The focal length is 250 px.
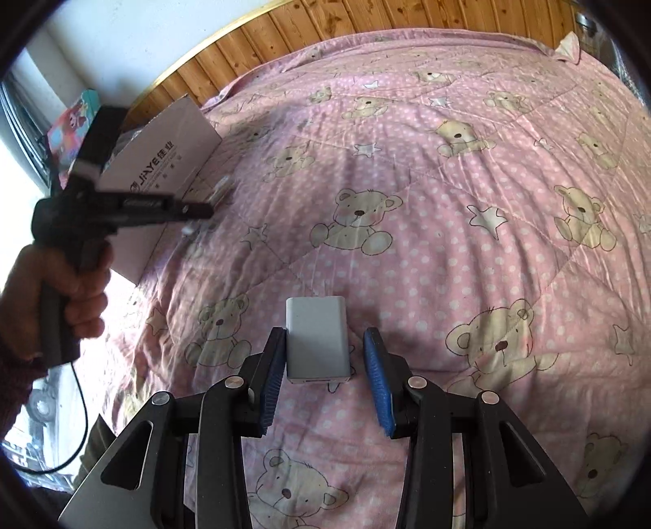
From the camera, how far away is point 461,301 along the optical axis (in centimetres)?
11.7

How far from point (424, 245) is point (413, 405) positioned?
99 millimetres

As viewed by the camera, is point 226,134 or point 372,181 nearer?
point 372,181

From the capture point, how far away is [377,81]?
0.30 metres

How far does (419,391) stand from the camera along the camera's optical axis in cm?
7.1

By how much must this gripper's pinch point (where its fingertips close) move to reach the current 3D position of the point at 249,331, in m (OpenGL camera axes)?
(-0.050, -0.005, -0.029)

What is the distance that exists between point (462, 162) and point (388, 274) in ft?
0.38

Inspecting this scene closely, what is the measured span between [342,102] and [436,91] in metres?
0.13

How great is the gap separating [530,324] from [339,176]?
182mm

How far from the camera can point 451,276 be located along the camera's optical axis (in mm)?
126

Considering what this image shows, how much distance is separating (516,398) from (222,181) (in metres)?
0.34

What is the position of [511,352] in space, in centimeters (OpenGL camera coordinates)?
(9.3, -4.1, -9.3)

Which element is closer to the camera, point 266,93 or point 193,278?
point 193,278

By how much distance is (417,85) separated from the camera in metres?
0.26

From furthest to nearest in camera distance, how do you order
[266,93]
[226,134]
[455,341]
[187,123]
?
[266,93]
[226,134]
[187,123]
[455,341]

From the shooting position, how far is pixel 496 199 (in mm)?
137

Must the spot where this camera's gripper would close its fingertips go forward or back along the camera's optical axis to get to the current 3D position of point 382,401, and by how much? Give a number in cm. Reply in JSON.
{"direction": "back", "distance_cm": 5.3}

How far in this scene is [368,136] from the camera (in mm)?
225

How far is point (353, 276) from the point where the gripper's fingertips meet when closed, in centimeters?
4.3

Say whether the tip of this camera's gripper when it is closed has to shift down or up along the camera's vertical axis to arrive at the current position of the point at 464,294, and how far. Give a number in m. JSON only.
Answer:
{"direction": "up", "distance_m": 0.024}

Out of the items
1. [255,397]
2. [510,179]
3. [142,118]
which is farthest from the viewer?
[142,118]

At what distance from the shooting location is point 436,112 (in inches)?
8.19

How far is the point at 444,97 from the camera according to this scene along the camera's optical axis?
0.22m

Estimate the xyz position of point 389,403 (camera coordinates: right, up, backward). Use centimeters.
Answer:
(2.2, -4.3, -7.1)

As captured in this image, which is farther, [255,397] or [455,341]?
[455,341]

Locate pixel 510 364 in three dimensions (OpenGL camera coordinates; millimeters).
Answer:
(90, -46, -89)

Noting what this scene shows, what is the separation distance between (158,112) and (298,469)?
1.09 meters
